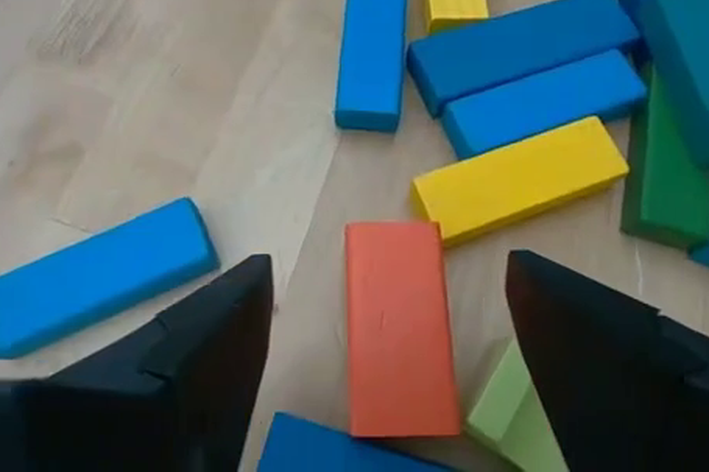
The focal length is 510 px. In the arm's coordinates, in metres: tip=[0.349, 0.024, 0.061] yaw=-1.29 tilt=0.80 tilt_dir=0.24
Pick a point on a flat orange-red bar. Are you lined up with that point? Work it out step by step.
Flat orange-red bar: at (396, 323)
Spot straight below the gripper: (371, 319)
Offset right in the image ~ 0.007 m
Offset up in the image ~ -0.001 m
Image right, in the arm's axes = (cos(yaw), sin(yaw)) = (cos(-1.29), sin(-1.29)) = (0.277, -0.961)
Image up, in the arm's axes = (-sin(yaw), cos(yaw)) = (0.961, 0.277)
Move = offset right * image right + offset up * image up = 0.007 * (0.277, -0.961) + (-0.001) * (0.961, 0.277) = (0.001, -0.007) m
New position = tip + move = (0.349, 0.024) + (0.001, -0.007) = (0.350, 0.017) m
Distance to move = sqrt(0.001**2 + (-0.007)**2) = 0.007 m
Lined up (within 0.02 m)? 0.007 < 0.02, so yes
